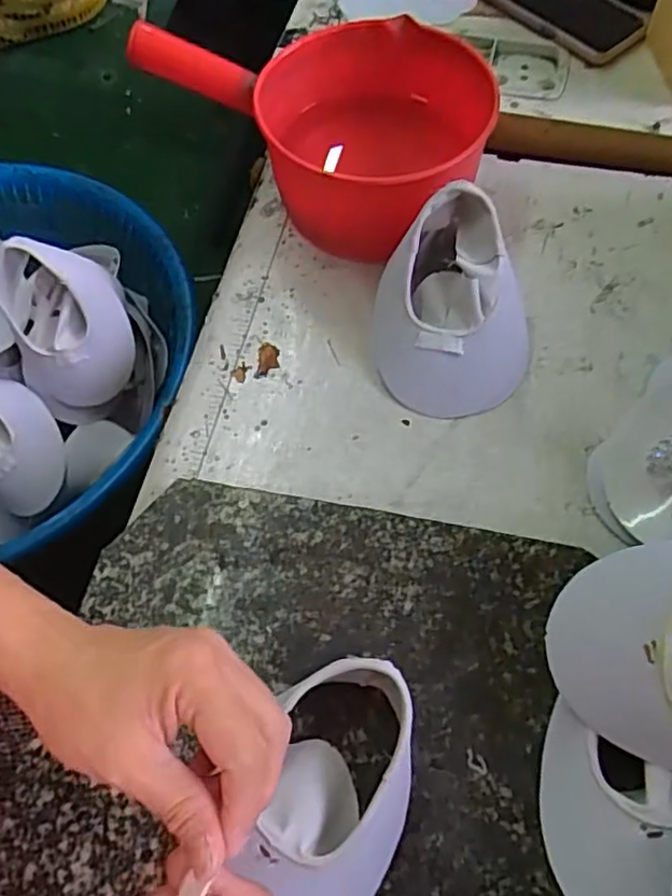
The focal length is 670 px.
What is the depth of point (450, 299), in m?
0.442
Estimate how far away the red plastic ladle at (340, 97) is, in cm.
57.2
